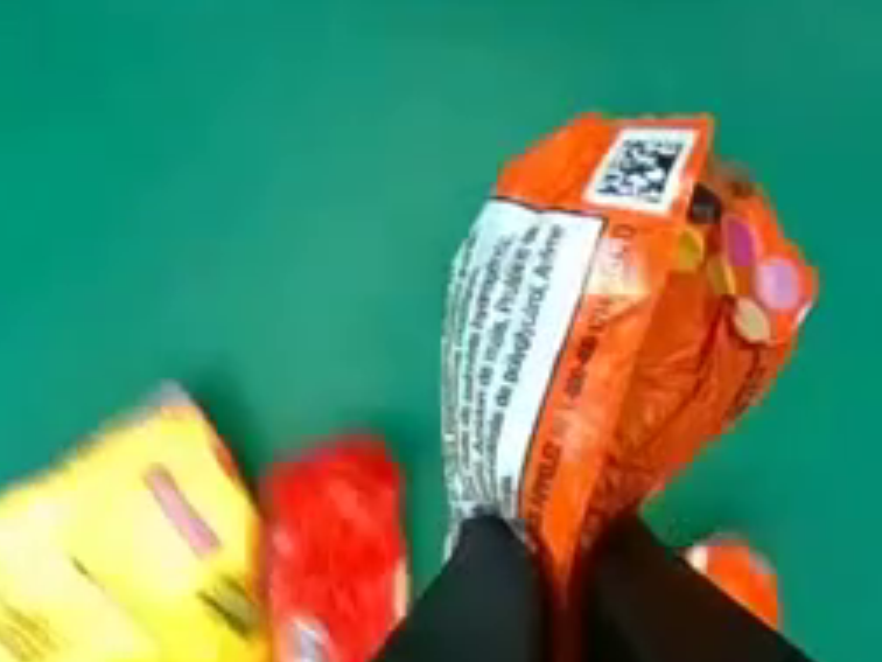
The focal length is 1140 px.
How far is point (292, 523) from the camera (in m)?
0.239
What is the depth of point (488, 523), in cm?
10.2
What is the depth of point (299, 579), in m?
0.238
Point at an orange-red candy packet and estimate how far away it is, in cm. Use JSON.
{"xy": [631, 288], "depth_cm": 10.1}
